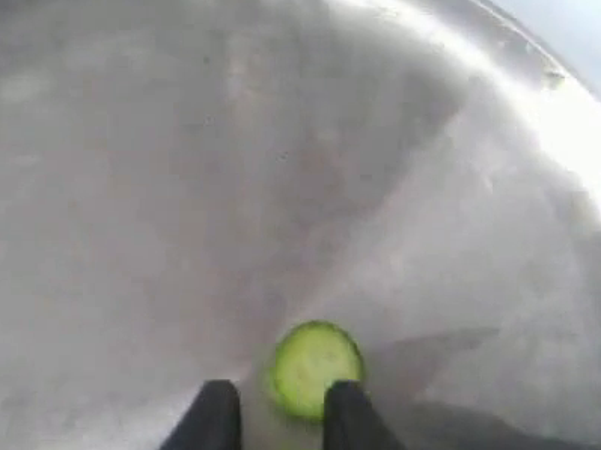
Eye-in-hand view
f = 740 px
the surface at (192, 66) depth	0.218 m
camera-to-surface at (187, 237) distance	0.201 m
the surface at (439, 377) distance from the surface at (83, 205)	0.107 m
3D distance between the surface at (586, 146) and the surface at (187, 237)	0.123 m
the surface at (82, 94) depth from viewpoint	0.208 m
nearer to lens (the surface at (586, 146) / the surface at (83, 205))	the surface at (83, 205)
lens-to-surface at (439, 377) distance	0.203 m
